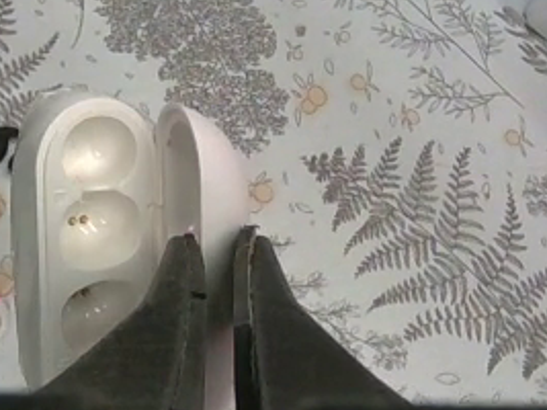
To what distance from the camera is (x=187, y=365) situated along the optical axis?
8.9cm

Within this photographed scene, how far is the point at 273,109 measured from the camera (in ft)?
1.372

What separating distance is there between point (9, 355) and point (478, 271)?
0.771 ft

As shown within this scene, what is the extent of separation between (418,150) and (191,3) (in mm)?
143

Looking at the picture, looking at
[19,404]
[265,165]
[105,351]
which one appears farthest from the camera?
[265,165]

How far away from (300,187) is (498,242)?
107 mm

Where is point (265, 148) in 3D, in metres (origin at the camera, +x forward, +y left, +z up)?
(0.413, 0.005, 0.029)

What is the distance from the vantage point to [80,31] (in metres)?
0.409

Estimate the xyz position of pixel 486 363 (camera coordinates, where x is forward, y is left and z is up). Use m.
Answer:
(0.412, -0.106, -0.078)

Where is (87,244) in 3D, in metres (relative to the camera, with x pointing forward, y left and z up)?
(0.151, 0.035, -0.007)

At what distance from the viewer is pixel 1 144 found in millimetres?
382

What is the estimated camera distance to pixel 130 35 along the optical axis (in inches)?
16.24

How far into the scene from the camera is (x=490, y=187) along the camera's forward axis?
1.409 ft

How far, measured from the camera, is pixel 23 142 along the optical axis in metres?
0.149

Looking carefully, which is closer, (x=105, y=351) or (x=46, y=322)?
(x=105, y=351)

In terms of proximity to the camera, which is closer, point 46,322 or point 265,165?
point 46,322

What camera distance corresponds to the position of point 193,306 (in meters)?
0.108

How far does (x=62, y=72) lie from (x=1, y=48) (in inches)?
1.34

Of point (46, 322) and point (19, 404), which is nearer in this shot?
point (19, 404)

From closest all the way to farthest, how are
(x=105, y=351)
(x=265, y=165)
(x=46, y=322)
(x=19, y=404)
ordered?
(x=19, y=404), (x=105, y=351), (x=46, y=322), (x=265, y=165)

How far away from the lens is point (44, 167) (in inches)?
5.63

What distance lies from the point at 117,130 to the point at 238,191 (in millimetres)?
26
